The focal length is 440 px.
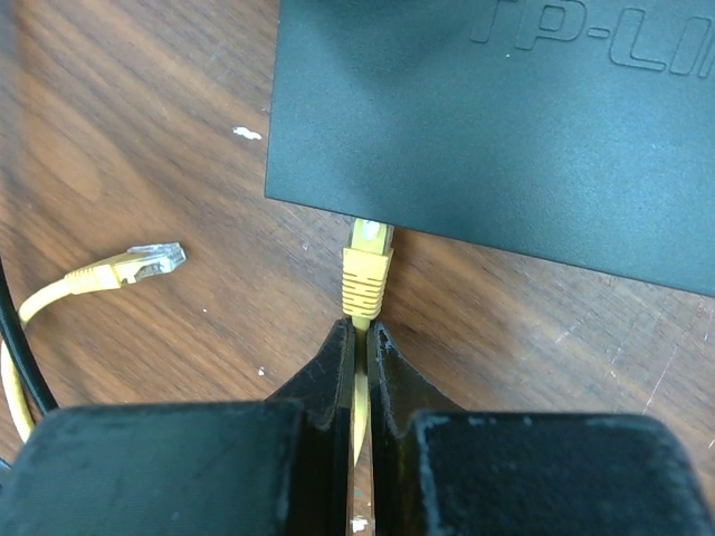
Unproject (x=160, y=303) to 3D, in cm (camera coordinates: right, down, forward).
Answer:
(-8.0, 1.1, 17.0)

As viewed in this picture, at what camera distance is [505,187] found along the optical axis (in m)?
0.10

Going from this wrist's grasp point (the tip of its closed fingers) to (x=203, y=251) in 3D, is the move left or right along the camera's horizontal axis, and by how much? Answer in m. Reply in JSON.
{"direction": "left", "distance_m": 0.057}

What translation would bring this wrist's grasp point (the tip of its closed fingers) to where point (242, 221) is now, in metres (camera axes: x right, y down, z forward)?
(-0.041, -0.036, 0.000)

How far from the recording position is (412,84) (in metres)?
0.10

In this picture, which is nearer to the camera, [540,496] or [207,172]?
[540,496]

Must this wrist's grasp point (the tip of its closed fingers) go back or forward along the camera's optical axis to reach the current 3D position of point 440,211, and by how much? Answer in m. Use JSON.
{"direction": "back", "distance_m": 0.045}

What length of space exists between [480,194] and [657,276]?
4.4cm

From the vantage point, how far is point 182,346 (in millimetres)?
175

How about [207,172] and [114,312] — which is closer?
[207,172]

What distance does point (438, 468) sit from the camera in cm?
3.2

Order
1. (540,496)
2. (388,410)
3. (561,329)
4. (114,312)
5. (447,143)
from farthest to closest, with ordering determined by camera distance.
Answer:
(114,312) → (561,329) → (447,143) → (388,410) → (540,496)

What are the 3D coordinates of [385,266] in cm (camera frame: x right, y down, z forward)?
(0.6, -0.2, 12.4)

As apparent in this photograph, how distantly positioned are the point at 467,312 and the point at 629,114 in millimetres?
73

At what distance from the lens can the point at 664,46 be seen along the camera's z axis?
3.29 inches

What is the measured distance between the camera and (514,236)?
0.337ft

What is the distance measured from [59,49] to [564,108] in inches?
6.21

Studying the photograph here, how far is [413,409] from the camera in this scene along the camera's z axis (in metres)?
0.08

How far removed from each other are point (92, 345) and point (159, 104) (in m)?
0.11

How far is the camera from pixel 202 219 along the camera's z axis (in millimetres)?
153

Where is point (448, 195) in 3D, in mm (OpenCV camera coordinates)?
(19, -18, 102)

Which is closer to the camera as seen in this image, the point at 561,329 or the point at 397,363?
the point at 397,363

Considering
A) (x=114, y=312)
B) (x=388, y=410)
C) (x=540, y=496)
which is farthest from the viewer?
(x=114, y=312)

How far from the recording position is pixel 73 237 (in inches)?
6.66

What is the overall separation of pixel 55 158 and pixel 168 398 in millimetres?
104

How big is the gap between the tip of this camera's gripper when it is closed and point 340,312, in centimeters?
1.0

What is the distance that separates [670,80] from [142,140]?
5.90 inches
